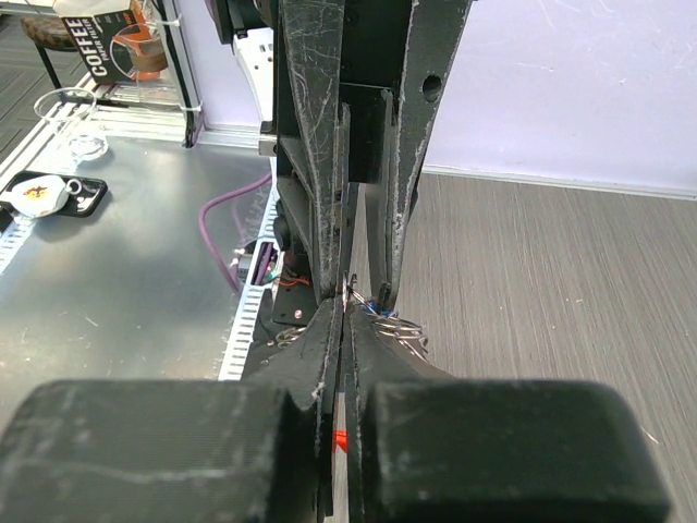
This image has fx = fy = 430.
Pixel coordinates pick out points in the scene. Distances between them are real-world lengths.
Calculate the distance from the point at (x=98, y=119) to the point at (x=164, y=352).
They're about 21.3 inches apart.
Find the depth of the point at (x=164, y=352).
Approximately 20.8 inches.
Which object lies further away from the lens, the point at (x=12, y=213) or the point at (x=326, y=44)?
That's the point at (x=12, y=213).
From where the camera sits, does the point at (x=98, y=119) lie nearer than the point at (x=12, y=295)?
no
